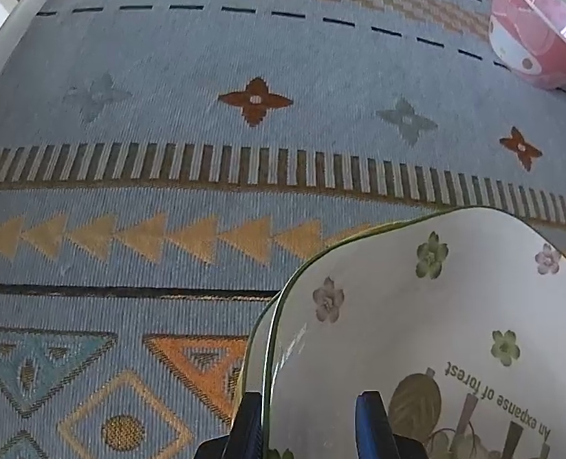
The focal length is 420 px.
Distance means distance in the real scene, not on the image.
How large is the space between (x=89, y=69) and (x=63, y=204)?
0.349 ft

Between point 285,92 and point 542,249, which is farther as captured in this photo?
point 285,92

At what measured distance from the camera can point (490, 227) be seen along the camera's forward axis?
158 millimetres

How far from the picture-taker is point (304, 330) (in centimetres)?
11.7

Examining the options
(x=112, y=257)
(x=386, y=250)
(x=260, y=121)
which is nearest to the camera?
(x=386, y=250)

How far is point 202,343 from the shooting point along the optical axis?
18.4cm

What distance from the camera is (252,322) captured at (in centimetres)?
19.3

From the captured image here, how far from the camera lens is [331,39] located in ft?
0.98

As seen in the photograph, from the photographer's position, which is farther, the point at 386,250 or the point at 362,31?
the point at 362,31

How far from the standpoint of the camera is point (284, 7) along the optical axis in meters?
0.31

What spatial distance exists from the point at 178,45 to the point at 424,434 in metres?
0.28

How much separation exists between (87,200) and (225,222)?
0.08 metres

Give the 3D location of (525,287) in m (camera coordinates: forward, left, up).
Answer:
(0.161, -0.105, -0.022)

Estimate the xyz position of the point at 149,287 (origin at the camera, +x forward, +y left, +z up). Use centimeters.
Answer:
(19.3, 6.4, -2.6)

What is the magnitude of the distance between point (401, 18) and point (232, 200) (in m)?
0.24

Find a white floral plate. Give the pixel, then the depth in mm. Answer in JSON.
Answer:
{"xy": [488, 318], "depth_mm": 158}

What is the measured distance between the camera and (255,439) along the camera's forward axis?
91 mm

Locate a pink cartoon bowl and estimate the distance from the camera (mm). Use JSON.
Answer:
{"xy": [542, 33], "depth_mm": 268}

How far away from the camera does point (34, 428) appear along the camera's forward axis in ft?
0.50

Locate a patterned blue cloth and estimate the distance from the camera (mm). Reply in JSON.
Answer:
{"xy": [177, 180], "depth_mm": 221}
